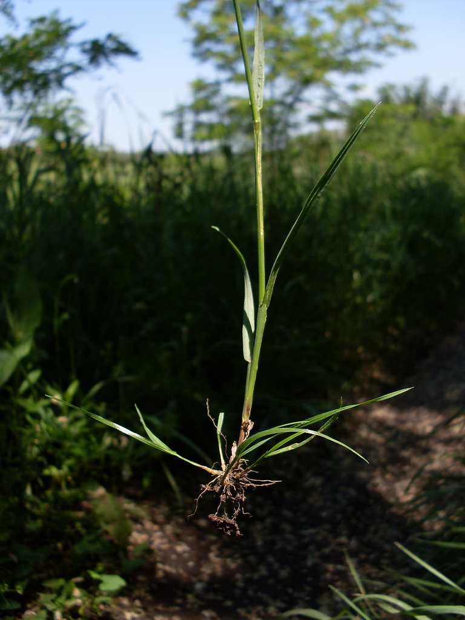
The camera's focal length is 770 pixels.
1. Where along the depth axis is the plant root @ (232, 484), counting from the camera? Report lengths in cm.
I'd estimate 41.8 cm.
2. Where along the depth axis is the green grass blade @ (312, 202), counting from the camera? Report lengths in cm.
I'd estimate 39.7 cm.
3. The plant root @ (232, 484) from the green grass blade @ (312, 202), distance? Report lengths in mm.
Approximately 158 mm.
